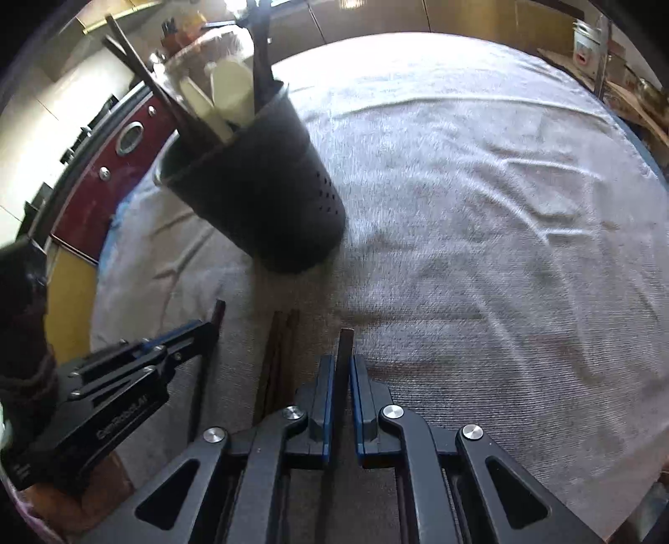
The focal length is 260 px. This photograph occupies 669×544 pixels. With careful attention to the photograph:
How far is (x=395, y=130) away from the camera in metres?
0.193

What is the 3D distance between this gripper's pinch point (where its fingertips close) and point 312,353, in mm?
25

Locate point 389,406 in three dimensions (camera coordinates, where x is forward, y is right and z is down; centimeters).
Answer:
(8.1, 1.7, 3.8)

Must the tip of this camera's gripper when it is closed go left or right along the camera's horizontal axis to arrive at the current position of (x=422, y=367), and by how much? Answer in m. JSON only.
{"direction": "right", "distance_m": 0.043}

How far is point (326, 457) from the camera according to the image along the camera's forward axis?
0.065m

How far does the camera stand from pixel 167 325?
0.642 ft

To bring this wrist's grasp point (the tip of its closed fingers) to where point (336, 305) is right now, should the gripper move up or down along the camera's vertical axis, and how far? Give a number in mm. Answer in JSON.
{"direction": "up", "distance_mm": 30}

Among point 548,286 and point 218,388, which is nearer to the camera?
point 548,286

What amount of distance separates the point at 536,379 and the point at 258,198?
169 millimetres

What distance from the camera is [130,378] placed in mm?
88

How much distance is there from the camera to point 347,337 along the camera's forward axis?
13.7cm

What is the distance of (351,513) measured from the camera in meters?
0.107

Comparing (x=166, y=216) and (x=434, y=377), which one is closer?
(x=434, y=377)

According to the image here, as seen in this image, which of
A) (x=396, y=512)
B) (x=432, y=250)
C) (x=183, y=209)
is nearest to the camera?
(x=396, y=512)

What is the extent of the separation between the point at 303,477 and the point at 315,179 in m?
0.167

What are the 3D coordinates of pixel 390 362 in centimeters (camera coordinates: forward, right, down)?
(13.3, 2.8, 3.6)

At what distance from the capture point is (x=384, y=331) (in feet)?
0.459

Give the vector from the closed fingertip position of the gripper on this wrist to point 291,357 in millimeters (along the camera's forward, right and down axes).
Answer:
(21, -30, 1)

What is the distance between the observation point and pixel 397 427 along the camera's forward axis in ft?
0.234

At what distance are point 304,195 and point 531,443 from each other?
181mm

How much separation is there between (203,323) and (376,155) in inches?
7.32

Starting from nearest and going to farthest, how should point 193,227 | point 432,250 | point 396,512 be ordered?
point 396,512 < point 432,250 < point 193,227

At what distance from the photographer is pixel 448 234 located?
14.7 centimetres

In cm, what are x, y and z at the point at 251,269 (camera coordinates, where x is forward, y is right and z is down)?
(18.3, -6.5, -1.9)

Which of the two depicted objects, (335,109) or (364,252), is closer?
(364,252)

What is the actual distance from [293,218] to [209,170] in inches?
2.11

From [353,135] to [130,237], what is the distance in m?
0.350
